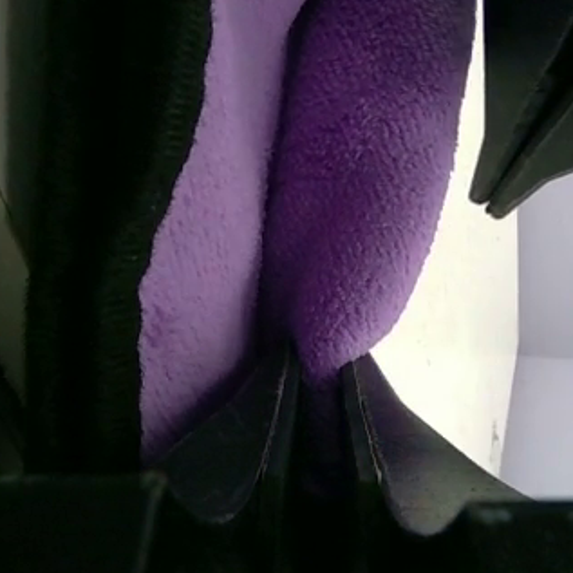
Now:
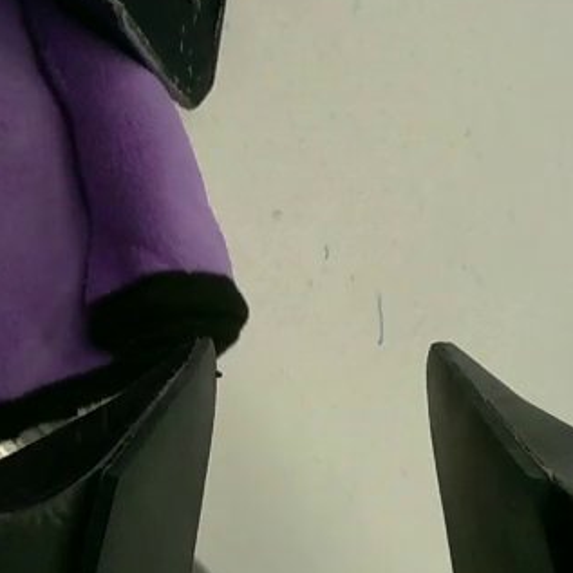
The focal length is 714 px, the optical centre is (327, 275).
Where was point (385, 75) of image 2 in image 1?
hidden
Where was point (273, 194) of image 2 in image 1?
hidden
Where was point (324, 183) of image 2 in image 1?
hidden
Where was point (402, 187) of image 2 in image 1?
hidden
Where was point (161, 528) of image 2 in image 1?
on the gripper
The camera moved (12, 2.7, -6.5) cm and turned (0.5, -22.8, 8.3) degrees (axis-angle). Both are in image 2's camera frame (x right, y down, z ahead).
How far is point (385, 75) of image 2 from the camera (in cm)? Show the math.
In image 1: hidden, so can't triangulate
Depth: about 34.6 cm
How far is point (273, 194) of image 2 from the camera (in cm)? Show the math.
In image 1: hidden, so can't triangulate
Depth: about 28.4 cm
